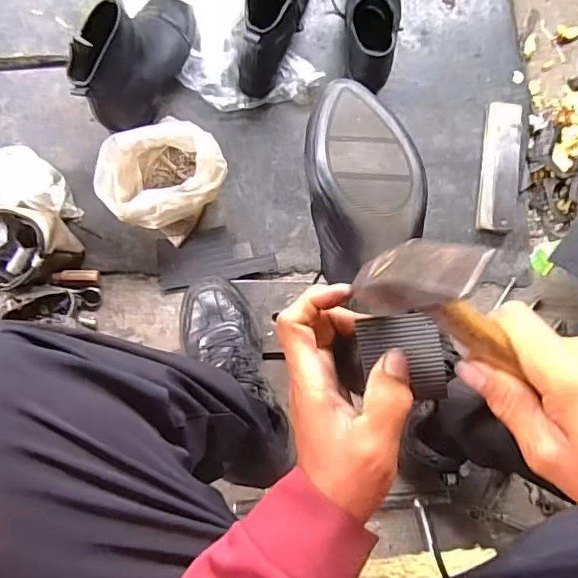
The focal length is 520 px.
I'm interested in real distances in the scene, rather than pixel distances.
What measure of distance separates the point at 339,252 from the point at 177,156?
42.0cm

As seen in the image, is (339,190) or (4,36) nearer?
(339,190)

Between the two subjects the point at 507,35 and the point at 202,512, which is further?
the point at 507,35

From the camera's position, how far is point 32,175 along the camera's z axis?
64.3cm

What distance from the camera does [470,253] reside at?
0.231m

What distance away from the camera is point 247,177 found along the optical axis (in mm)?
719

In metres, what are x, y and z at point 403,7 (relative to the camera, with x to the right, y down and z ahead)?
(0.163, -0.404, 0.753)

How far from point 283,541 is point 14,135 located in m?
0.642

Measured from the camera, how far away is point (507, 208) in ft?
2.440

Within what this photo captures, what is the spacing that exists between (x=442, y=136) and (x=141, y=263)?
461mm

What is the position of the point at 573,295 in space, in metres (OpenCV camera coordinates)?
(0.394, 0.010, 0.732)

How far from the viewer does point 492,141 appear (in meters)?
0.745

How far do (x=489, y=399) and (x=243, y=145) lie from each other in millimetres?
532

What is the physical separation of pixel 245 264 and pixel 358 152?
0.374 metres

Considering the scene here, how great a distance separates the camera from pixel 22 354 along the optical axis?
284 mm

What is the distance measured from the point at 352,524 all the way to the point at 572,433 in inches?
5.14

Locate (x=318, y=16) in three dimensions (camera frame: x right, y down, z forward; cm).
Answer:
(4.2, -39.1, 75.0)

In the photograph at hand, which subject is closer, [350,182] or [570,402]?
[570,402]

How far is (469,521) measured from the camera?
0.707 metres

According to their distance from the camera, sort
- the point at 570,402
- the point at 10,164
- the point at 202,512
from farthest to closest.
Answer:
the point at 10,164
the point at 202,512
the point at 570,402

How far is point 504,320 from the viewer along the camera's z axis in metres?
0.289

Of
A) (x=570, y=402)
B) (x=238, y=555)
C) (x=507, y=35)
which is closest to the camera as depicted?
(x=570, y=402)

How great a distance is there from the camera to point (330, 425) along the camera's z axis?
30.5 centimetres
